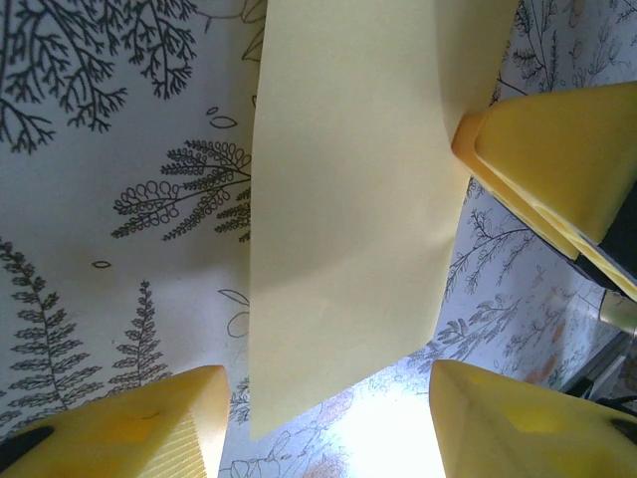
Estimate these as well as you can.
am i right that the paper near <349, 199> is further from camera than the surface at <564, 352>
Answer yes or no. No
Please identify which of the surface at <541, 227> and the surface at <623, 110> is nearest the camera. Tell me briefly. The surface at <623, 110>, it seems.
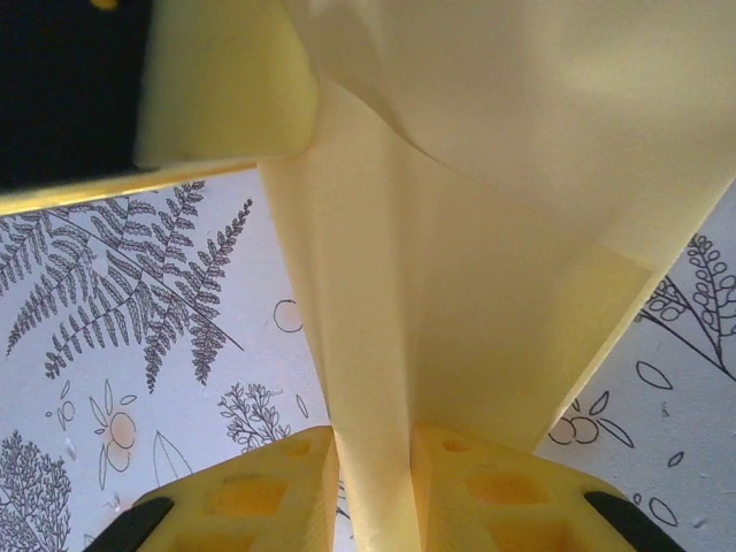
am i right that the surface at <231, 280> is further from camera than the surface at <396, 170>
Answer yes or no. Yes
